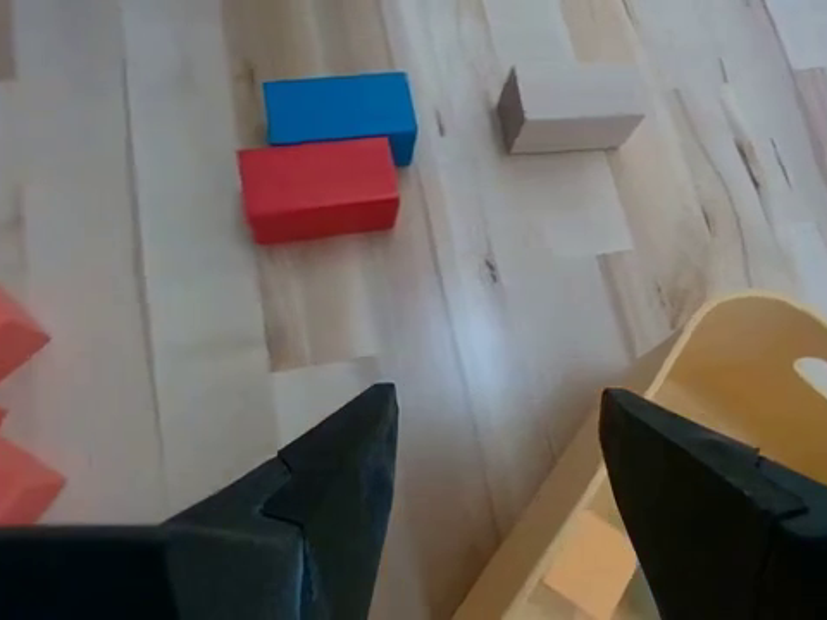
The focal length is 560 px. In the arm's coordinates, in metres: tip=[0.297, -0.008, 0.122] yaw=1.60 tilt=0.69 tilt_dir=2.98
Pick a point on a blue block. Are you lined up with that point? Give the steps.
Blue block: at (357, 105)
Spot straight below the gripper: (430, 452)
Gap right in the image ~ -0.037 m
Gap up in the image ~ 0.136 m
Image right, in the arm's axes = (cos(yaw), sin(yaw)) = (cos(1.60), sin(1.60)) = (-0.029, 1.000)
Image up, in the arm's axes = (-sin(yaw), cos(yaw)) = (-1.000, -0.029)
Move = gap right * image right + gap up * image up = -0.037 * (-0.029, 1.000) + 0.136 * (-1.000, -0.029) = (-0.135, -0.041) m
Goal = tip + move = (0.297, -0.008) + (-0.135, -0.041) = (0.162, -0.049) m
Distance to move = sqrt((-0.135)**2 + (-0.041)**2) = 0.141 m
Lined up (within 0.02 m)? 0.141 >= 0.02, so no
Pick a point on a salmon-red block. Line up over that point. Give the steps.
Salmon-red block: at (323, 183)
Spot straight below the gripper: (430, 452)
Gap right in the image ~ -0.048 m
Gap up in the image ~ 0.099 m
Image right, in the arm's axes = (cos(yaw), sin(yaw)) = (cos(1.60), sin(1.60)) = (-0.029, 1.000)
Image up, in the arm's axes = (-sin(yaw), cos(yaw)) = (-1.000, -0.029)
Move = gap right * image right + gap up * image up = -0.048 * (-0.029, 1.000) + 0.099 * (-1.000, -0.029) = (-0.098, -0.051) m
Goal = tip + move = (0.297, -0.008) + (-0.098, -0.051) = (0.199, -0.059) m
Distance to move = sqrt((-0.098)**2 + (-0.051)**2) = 0.110 m
Lined up to begin with (within 0.02 m)? 0.110 >= 0.02, so no
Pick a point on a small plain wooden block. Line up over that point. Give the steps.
Small plain wooden block: at (571, 109)
Spot straight below the gripper: (430, 452)
Gap right in the image ~ 0.056 m
Gap up in the image ~ 0.148 m
Image right, in the arm's axes = (cos(yaw), sin(yaw)) = (cos(1.60), sin(1.60)) = (-0.029, 1.000)
Image up, in the arm's axes = (-sin(yaw), cos(yaw)) = (-1.000, -0.029)
Move = gap right * image right + gap up * image up = 0.056 * (-0.029, 1.000) + 0.148 * (-1.000, -0.029) = (-0.150, 0.052) m
Goal = tip + move = (0.297, -0.008) + (-0.150, 0.052) = (0.147, 0.044) m
Distance to move = sqrt((-0.150)**2 + 0.052**2) = 0.159 m
Lined up to begin with (within 0.02 m)? 0.159 >= 0.02, so no
